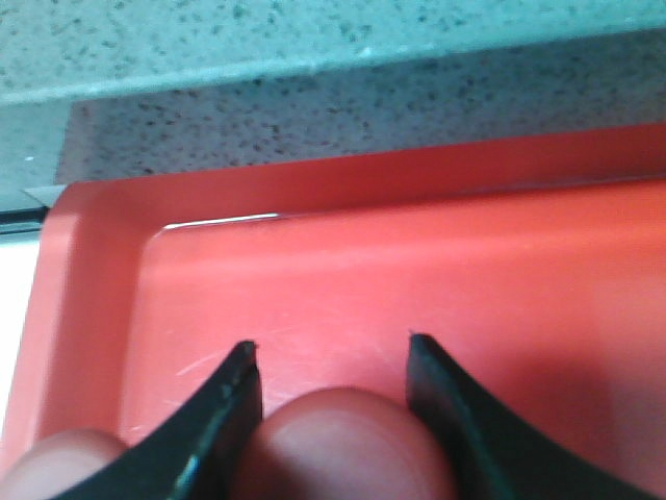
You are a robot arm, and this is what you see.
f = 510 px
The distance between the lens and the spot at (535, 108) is 5.3 in.
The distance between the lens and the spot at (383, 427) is 3.2 in.
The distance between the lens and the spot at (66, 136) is 5.6 in.
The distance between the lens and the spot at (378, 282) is 7.3 in.
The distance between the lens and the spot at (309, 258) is 7.6 in.
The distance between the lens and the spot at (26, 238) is 8.7 in.
